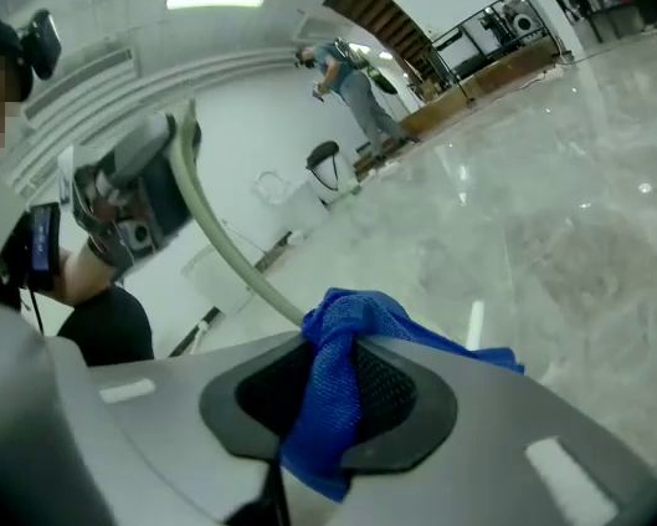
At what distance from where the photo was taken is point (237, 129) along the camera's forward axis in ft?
6.639

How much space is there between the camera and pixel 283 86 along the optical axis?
7.868 feet

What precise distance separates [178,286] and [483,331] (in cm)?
222.7

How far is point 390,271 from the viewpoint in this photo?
453mm

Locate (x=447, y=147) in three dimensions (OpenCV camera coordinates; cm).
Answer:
(68.4, -64.3, 83.2)

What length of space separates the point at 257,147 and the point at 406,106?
10.990 feet

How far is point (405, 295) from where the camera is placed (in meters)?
0.362

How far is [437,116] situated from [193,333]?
12.554ft

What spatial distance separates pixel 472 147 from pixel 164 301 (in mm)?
2605

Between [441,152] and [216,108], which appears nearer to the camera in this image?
[441,152]

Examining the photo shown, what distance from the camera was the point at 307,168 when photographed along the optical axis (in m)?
2.043

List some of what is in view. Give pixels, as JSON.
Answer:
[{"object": "curved brush handle", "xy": [227, 248]}, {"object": "cloth", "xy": [330, 391]}]

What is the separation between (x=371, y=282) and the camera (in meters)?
0.475

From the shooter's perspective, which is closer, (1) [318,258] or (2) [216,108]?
(1) [318,258]

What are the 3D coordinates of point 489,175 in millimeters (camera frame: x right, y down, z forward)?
(465, -236, 397)

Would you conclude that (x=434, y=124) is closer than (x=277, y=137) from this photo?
Yes

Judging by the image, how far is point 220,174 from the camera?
1.925 m

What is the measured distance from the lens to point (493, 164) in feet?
1.353
